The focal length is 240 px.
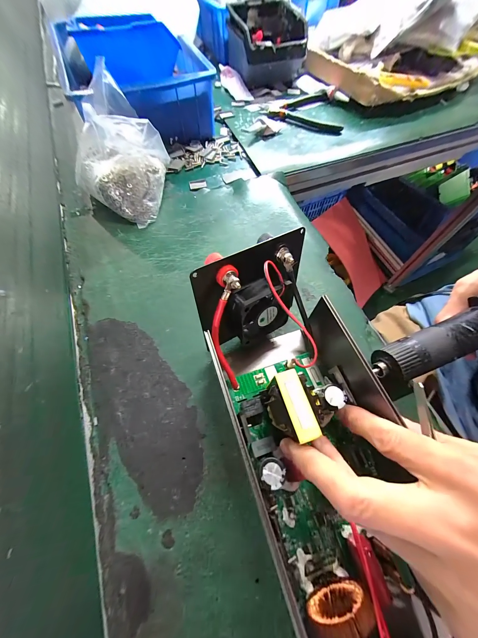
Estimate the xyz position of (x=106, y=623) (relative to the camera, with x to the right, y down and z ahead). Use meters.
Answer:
(-0.083, 0.190, 0.147)

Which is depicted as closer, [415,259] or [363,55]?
[363,55]

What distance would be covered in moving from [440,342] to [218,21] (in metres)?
0.679

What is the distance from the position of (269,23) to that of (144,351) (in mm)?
548

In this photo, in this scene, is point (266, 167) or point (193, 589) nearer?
point (193, 589)

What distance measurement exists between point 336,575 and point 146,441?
0.156 metres

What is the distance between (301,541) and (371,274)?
45.64 inches

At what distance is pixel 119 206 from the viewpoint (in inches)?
11.30

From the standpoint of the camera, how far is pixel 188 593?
0.497 feet

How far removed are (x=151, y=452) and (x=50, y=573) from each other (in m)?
0.113

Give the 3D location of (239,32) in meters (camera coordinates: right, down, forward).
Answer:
(0.001, -0.490, 0.403)

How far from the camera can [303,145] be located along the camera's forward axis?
0.388 metres

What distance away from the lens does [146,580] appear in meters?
0.153

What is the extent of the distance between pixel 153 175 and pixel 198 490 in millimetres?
339

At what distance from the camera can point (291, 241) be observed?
0.177 m

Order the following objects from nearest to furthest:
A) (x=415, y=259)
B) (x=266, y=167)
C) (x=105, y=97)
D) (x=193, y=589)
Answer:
(x=193, y=589) → (x=105, y=97) → (x=266, y=167) → (x=415, y=259)

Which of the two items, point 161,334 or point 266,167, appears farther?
point 266,167

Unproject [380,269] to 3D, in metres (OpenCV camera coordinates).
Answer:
(0.661, -0.231, 1.099)

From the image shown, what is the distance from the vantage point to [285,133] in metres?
0.395

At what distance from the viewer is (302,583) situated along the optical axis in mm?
146

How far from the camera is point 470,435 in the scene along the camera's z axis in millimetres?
278

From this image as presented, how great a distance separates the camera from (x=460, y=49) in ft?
1.371

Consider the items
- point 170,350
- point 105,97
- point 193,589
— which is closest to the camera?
point 193,589
